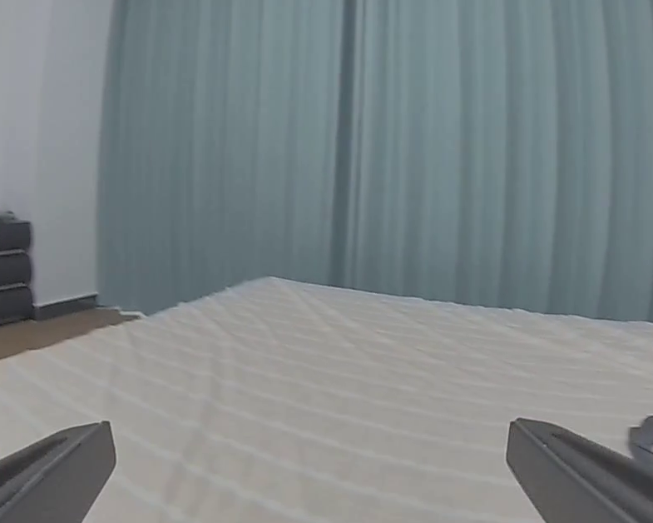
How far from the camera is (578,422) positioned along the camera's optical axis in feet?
2.13

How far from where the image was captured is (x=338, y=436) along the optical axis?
24.46 inches

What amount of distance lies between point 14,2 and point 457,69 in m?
2.48

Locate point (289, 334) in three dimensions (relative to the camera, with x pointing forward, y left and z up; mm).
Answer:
(1054, 89, -179)

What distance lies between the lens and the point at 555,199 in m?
1.54

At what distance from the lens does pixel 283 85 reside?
1848 mm

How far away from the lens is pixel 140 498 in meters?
0.44

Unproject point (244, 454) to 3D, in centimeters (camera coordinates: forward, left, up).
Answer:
(55.9, 10.9, -26.3)

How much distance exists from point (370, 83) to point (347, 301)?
0.94 meters

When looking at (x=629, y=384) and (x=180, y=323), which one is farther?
(x=180, y=323)

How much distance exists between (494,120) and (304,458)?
4.830 ft

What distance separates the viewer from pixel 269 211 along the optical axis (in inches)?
76.34

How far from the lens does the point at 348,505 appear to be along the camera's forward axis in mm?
472

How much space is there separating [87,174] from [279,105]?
4.126ft

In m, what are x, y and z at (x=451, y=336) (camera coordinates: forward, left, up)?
(1.095, -0.320, -0.194)

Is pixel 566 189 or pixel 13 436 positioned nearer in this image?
pixel 13 436

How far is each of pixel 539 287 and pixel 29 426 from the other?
1.65 m

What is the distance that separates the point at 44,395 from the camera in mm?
619

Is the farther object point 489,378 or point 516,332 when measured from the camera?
point 516,332

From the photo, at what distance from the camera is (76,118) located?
2.12 metres

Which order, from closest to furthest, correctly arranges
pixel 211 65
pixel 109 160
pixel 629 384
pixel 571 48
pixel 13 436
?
pixel 13 436
pixel 629 384
pixel 571 48
pixel 211 65
pixel 109 160

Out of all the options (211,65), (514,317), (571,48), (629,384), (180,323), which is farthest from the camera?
(211,65)

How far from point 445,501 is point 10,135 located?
2612mm
